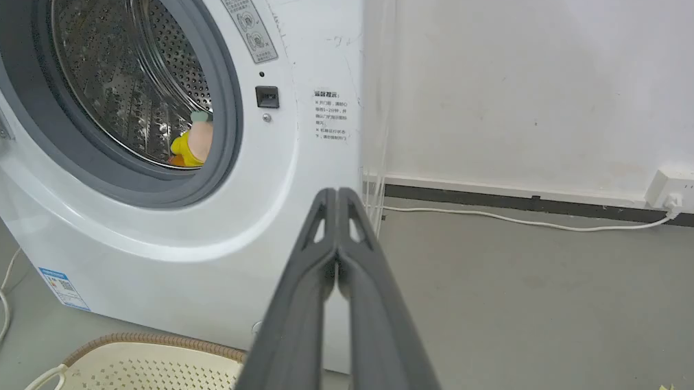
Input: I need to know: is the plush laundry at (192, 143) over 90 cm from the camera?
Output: no
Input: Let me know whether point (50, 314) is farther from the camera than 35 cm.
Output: yes
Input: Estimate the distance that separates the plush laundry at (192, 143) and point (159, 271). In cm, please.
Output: 20.3
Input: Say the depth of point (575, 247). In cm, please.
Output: 81.5
